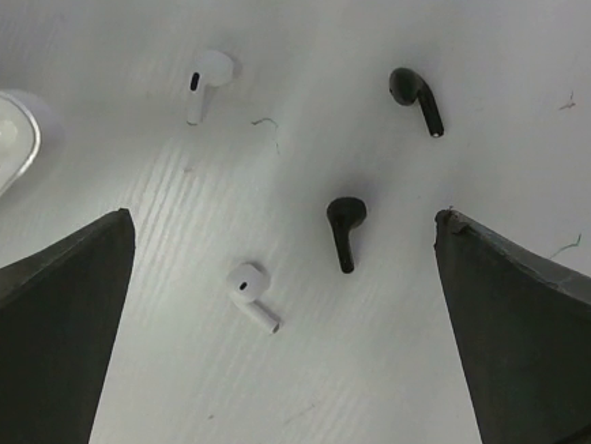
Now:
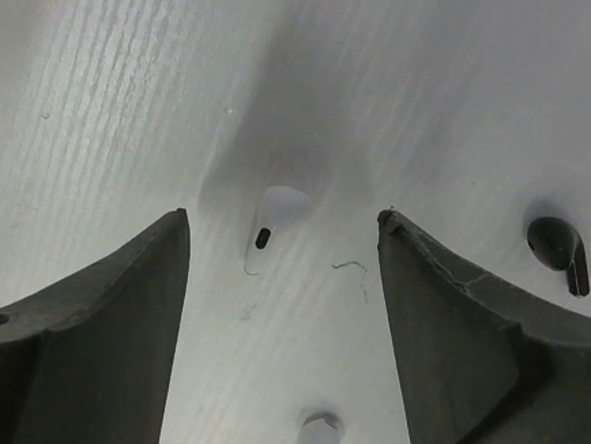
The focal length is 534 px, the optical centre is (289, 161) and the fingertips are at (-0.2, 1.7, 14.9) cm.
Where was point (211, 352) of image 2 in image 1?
[163, 201]
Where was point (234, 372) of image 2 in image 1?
[181, 222]
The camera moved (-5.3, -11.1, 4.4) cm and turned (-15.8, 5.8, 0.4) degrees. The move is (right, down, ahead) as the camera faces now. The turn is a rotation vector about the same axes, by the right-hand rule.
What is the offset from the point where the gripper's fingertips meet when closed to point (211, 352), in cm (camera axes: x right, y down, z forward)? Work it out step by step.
In image 1: (163, 201)
Lens distortion: small
Without the rotation = (163, 201) rotated by (15.8, -5.8, -0.4) degrees = (101, 52)
Parallax in y = 52 - 352 = -300 px
Pixels from centre = 52 - 161 = -109 px
Depth = (focal length · move down - pixels from centre · move ahead) / parallax = (534 · (-11.1) - (-109) · 4.4) / (-300) = (-5927.4 - (-479.6)) / (-300) = -5447.8 / (-300) = 18.2 cm
Right of the camera = (x - centre x) · depth / focal length = (211 - 289) · 18.2 / 534 = -2.7 cm
Down from the camera = (y - centre y) · depth / focal length = (352 - 161) · 18.2 / 534 = 6.5 cm
From the fingertips = (right, down, depth) - fingertips = (-2.7, 6.5, 18.2) - (-0.2, 1.7, 14.9) = (-2.5, 4.8, 3.3) cm
If I closed now, would that point be between the fingertips? no
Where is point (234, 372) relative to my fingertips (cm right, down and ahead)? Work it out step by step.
In image 1: (181, 222)
Lens distortion: small
Without the rotation = (181, 222) rotated by (15.8, -5.8, -0.4) degrees = (122, 74)
Parallax in y = 74 - 372 = -298 px
Pixels from centre = 74 - 161 = -87 px
Depth = (focal length · move down - pixels from centre · move ahead) / parallax = (534 · (-11.1) - (-87) · 4.4) / (-298) = (-5927.4 - (-382.8)) / (-298) = -5544.6 / (-298) = 18.6 cm
Right of the camera = (x - centre x) · depth / focal length = (234 - 289) · 18.6 / 534 = -1.9 cm
Down from the camera = (y - centre y) · depth / focal length = (372 - 161) · 18.6 / 534 = 7.3 cm
From the fingertips = (right, down, depth) - fingertips = (-1.9, 7.3, 18.6) - (-0.2, 1.7, 14.9) = (-1.7, 5.6, 3.7) cm
If I closed now, would that point be between the fingertips? no
